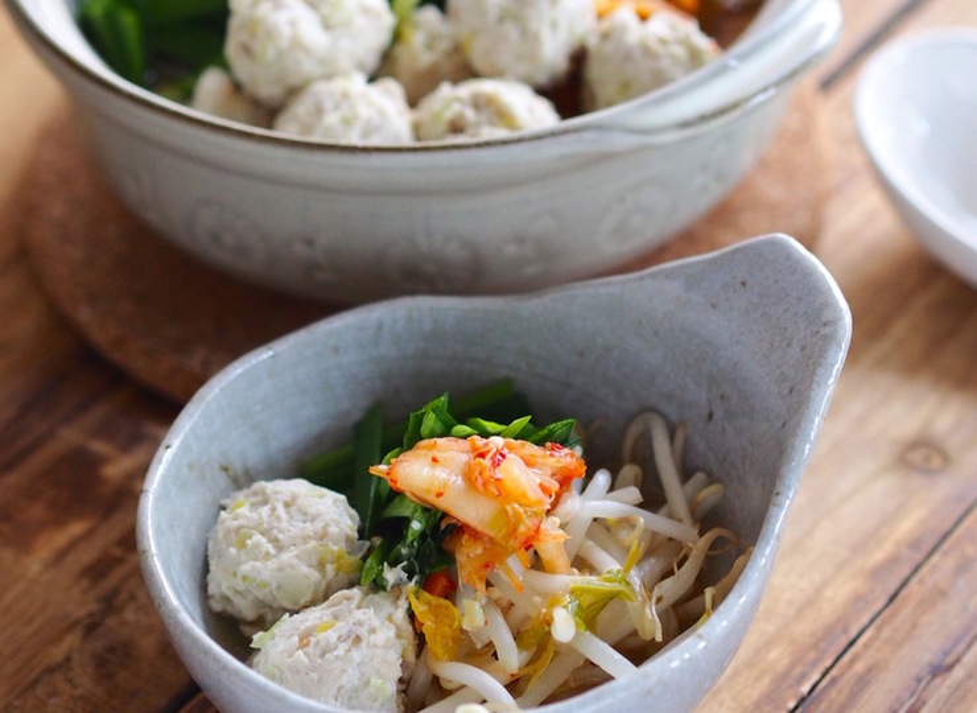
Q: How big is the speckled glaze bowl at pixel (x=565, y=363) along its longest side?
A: around 0.166 m
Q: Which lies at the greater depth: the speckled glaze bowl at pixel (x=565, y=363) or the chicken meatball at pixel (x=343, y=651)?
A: the speckled glaze bowl
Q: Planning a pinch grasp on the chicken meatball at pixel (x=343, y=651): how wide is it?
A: around 0.034 m
